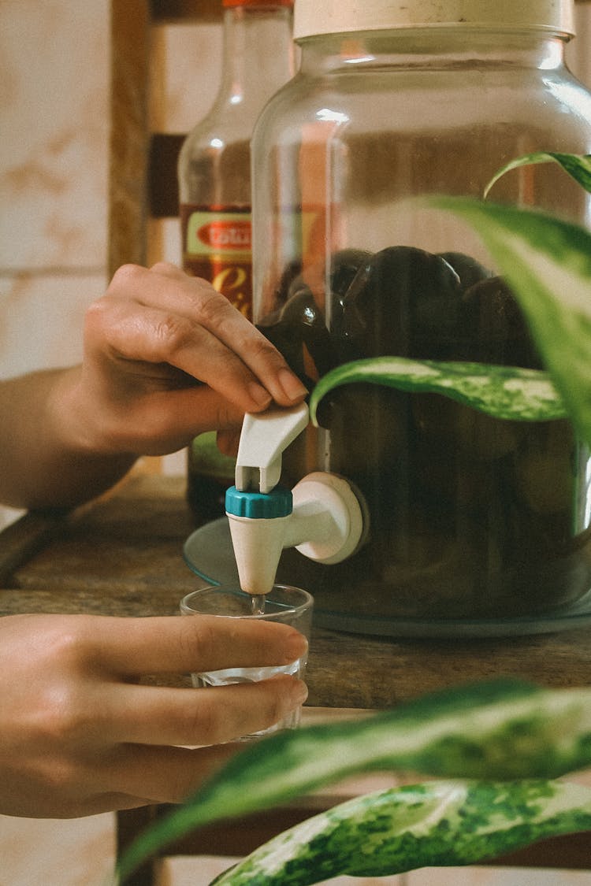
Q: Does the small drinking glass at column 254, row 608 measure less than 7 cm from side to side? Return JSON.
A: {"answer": true}
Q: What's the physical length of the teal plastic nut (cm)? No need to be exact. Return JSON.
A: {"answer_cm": 3}
